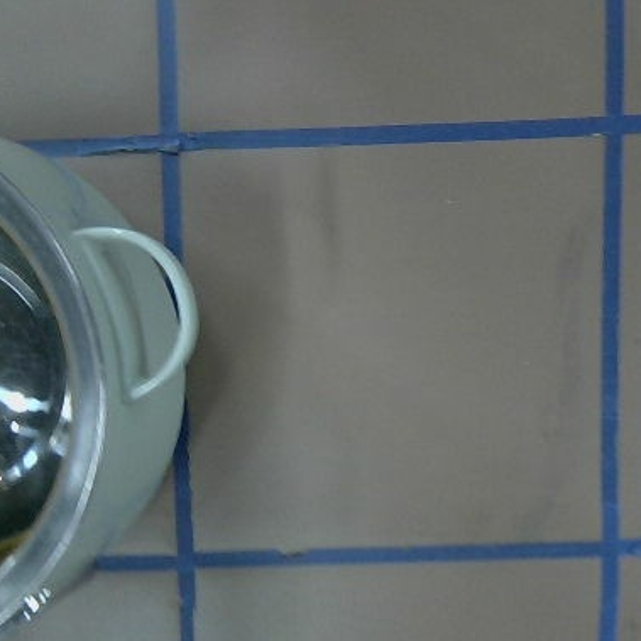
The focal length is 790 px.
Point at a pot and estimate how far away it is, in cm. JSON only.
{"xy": [80, 312], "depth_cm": 30.3}
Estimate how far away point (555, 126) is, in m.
0.426
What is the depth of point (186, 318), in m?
0.315
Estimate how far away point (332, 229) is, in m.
0.434
